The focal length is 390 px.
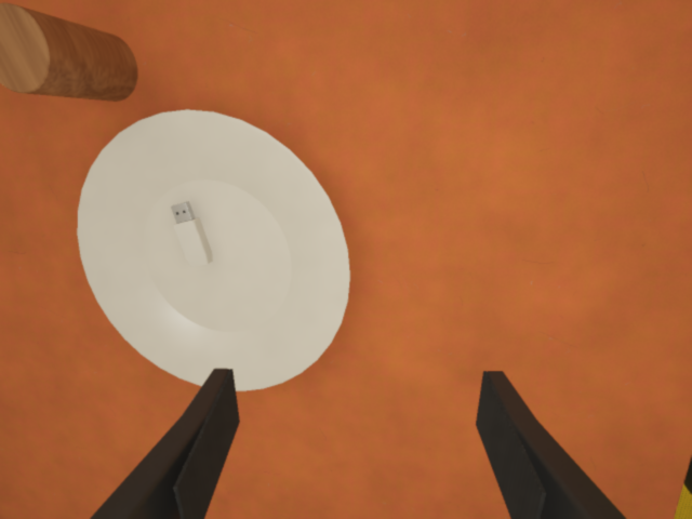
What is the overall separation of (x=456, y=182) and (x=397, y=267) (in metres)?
0.06

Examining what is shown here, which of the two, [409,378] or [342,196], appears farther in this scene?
[409,378]

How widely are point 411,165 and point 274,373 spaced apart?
0.17 metres

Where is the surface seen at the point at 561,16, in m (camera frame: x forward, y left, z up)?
(0.196, -0.107, 0.121)

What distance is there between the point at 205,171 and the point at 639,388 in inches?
12.05

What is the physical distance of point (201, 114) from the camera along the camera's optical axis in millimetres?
231

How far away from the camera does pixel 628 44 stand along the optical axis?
194 millimetres

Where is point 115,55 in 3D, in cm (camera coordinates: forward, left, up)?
(22.8, 13.4, 11.8)

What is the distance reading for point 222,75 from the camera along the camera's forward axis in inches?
9.35

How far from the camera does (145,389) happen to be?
330 millimetres

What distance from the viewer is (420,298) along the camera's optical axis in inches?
10.12

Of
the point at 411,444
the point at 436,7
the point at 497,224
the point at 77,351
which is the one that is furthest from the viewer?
the point at 77,351

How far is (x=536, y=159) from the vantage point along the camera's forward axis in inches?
8.59

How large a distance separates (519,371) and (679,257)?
0.363 feet

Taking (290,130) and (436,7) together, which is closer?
(436,7)

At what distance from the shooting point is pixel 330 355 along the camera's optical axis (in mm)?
284

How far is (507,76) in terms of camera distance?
0.21 meters

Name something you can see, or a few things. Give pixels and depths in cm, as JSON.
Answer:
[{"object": "USB stick", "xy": [191, 236], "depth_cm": 26.1}, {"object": "cylinder", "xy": [63, 57], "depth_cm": 19.6}, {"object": "plate", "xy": [250, 234], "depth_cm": 26.2}]
